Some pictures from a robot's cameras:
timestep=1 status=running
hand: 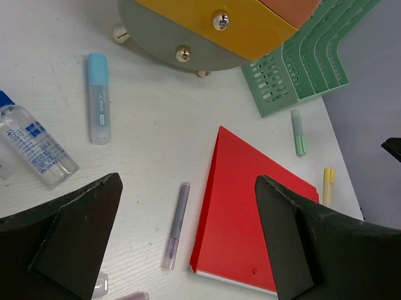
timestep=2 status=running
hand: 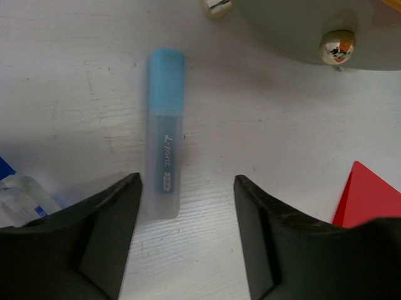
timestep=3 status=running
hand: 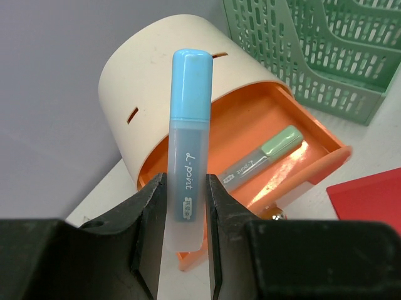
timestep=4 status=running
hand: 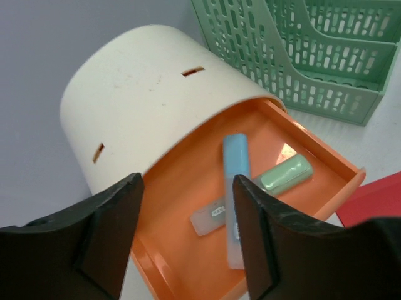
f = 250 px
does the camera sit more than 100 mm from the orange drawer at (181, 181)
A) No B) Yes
B
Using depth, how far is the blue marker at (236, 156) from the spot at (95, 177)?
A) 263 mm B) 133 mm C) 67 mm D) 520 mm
B
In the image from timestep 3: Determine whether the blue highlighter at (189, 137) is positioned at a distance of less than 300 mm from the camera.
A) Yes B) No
A
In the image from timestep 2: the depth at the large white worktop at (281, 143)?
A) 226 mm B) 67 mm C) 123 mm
A
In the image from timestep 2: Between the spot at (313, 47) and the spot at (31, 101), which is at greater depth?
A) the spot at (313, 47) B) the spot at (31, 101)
A
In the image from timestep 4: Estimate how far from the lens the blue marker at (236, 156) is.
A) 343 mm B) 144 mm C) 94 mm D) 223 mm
D
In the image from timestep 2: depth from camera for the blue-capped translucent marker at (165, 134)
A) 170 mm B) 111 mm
A
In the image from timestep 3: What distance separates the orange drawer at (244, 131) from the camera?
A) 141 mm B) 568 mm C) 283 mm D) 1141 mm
C
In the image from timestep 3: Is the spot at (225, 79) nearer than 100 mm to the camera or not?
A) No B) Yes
A
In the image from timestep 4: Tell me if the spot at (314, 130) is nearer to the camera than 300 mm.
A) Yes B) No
B
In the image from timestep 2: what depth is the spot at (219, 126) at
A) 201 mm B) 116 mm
A
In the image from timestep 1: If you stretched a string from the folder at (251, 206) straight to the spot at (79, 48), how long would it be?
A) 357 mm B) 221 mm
A
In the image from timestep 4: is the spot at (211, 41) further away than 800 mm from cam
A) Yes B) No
B
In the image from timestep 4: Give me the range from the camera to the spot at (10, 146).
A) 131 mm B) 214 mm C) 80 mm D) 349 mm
D
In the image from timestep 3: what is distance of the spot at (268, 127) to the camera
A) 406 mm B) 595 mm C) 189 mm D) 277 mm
D
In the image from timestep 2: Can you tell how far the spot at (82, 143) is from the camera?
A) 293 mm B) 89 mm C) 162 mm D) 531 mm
C
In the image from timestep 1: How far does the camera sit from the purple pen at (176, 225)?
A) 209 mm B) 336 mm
B
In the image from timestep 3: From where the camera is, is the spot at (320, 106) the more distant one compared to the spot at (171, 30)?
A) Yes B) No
A
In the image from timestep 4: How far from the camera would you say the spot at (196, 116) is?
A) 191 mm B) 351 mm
A
